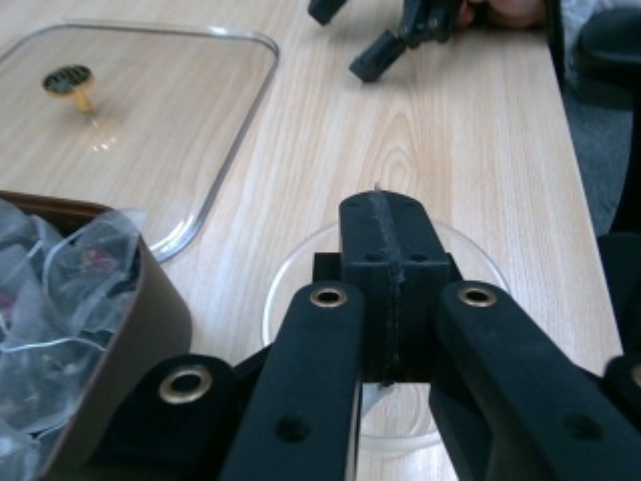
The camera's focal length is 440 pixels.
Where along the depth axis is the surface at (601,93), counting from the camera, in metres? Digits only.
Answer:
0.346
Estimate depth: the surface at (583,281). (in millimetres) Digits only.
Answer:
227
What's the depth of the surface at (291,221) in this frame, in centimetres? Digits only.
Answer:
26.5
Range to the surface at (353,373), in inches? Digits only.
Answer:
2.4
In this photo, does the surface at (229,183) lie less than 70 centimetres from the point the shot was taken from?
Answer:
yep
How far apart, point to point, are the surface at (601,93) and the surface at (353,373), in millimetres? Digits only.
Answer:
393
